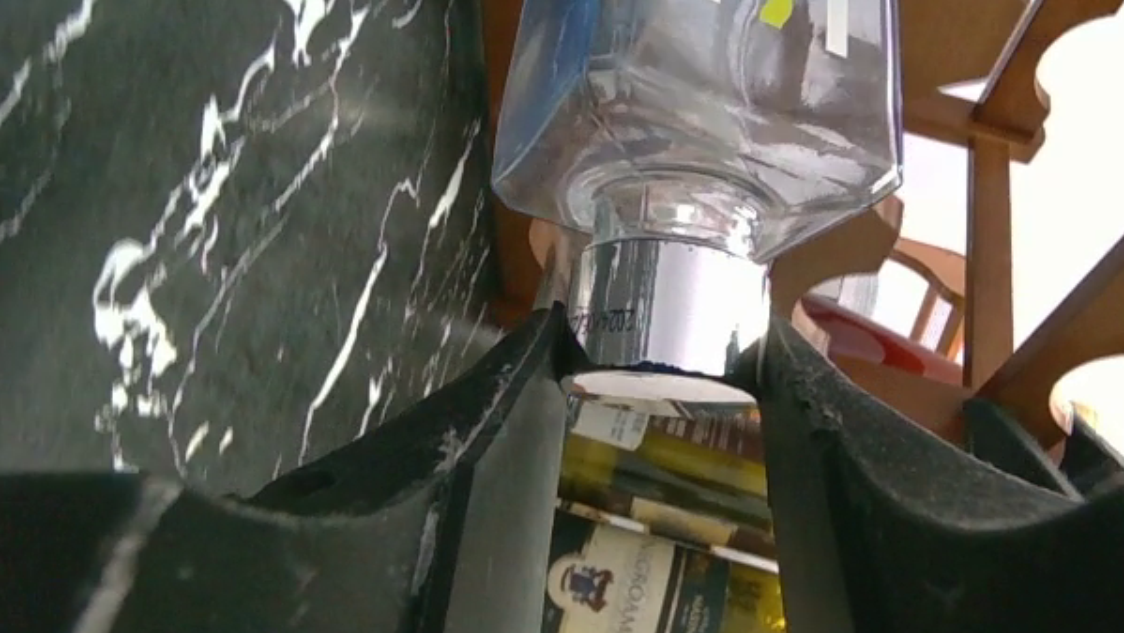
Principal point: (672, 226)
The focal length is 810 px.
> Can you work out the 3D position of the blue bottle relative to the camera? Please use x right, y down, z forward and give the numbers in centimetres.
[0.5, -1.6, 13.0]
